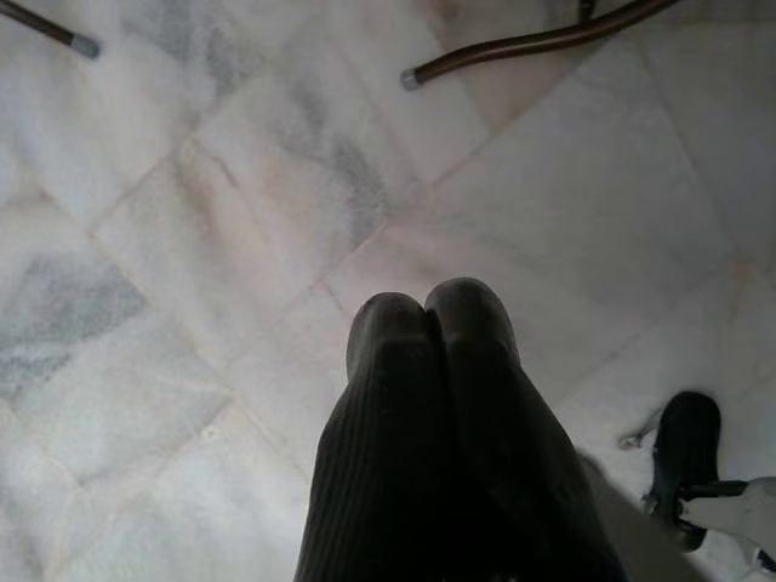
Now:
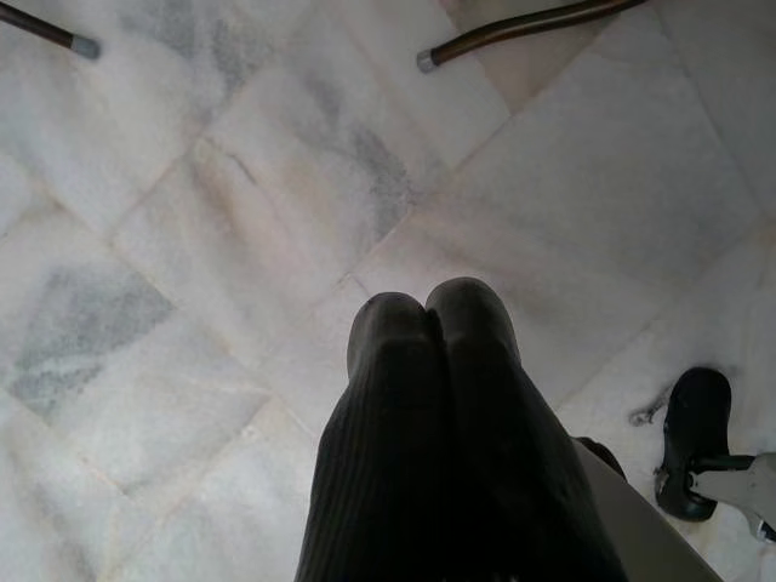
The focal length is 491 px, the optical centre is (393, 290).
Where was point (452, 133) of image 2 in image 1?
[432, 150]
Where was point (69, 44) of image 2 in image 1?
[69, 42]
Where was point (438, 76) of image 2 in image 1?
[421, 95]
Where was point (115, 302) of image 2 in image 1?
[90, 293]
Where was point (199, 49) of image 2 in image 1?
[194, 55]
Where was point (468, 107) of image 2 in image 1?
[449, 126]
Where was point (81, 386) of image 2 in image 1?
[49, 374]
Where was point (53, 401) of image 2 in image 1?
[20, 387]
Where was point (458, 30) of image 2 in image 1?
[443, 50]
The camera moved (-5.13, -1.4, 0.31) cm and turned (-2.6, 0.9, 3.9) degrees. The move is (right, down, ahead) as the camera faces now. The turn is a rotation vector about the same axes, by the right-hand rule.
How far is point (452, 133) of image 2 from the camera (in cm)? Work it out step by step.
In image 1: (432, 150)
Lens distortion: small
Corrected for the turn = (432, 150) rotated by (2.6, -0.9, -3.9) degrees = (414, 124)
Shift in x = 414 - 452 = -38 px
Pixels from centre = 414 - 393 = 21 px
Depth = (focal length × move right - pixels from centre × move ahead) / shift = (491 × (-5.13) - 21 × 0.31) / (-38) = (-2518.83 - 6.51) / (-38) = -2525.34 / (-38) = 66.5 cm
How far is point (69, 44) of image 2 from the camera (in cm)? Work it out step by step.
In image 1: (69, 42)
Lens distortion: small
Corrected for the turn = (69, 42) rotated by (2.6, -0.9, -3.9) degrees = (32, 34)
Shift in x = 32 - 69 = -37 px
Pixels from centre = 32 - 393 = -361 px
Depth = (focal length × move right - pixels from centre × move ahead) / shift = (491 × (-5.13) - (-361) × 0.31) / (-37) = (-2518.83 - (-111.91)) / (-37) = -2406.92 / (-37) = 65.1 cm
